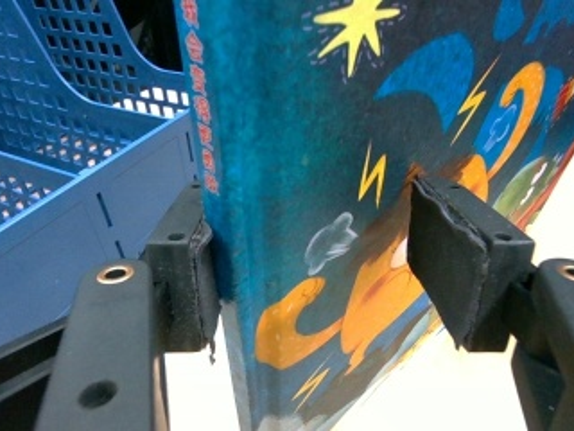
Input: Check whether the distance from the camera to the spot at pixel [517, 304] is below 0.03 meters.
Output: no
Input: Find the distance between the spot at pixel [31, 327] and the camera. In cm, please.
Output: 19.9 centimeters.
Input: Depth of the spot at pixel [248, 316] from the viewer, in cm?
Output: Somewhere near 8.7 centimeters.
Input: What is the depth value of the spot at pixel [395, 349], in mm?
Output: That's 190 millimeters.
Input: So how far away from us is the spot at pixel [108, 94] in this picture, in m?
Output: Depth: 0.413 meters.
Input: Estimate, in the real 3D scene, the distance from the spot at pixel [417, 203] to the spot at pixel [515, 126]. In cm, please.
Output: It's about 8.1 centimeters.
